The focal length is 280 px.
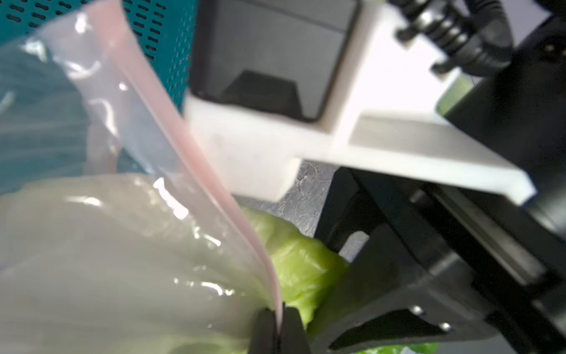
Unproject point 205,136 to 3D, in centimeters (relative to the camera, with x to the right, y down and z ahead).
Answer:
(-1.7, -0.9, 6.2)

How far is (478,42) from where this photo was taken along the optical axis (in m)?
0.072

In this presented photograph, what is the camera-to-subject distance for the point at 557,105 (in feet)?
0.241

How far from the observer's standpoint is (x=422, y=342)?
99 millimetres

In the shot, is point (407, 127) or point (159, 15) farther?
point (159, 15)

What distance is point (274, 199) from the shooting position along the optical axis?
7.3cm

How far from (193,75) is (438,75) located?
0.062 metres

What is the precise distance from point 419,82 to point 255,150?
0.047m

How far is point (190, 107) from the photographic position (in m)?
0.060

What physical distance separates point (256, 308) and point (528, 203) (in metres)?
0.087

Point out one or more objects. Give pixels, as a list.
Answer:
- zipper bag (40, 115)

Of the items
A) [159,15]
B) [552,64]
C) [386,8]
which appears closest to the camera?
[386,8]

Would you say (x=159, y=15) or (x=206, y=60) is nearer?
(x=206, y=60)

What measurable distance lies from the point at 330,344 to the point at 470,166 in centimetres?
7.9

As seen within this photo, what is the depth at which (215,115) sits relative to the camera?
0.059 metres

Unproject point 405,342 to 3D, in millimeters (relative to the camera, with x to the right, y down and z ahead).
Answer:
(41, 52, 99)

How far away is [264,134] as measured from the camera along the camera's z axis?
6.2cm

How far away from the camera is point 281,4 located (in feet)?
0.169
